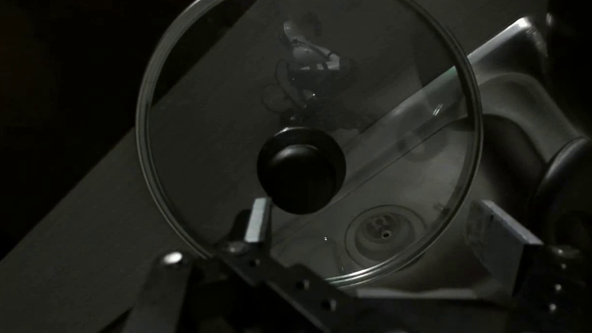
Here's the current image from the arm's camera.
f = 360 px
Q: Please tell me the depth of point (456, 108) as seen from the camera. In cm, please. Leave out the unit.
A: 25.6
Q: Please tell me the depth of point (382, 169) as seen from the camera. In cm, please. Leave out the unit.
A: 28.2
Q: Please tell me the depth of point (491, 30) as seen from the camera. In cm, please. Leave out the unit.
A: 23.5
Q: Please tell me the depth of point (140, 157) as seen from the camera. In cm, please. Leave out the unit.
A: 28.1
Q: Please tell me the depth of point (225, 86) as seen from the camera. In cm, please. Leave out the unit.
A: 25.9
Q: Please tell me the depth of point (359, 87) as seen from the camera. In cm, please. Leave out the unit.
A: 25.5
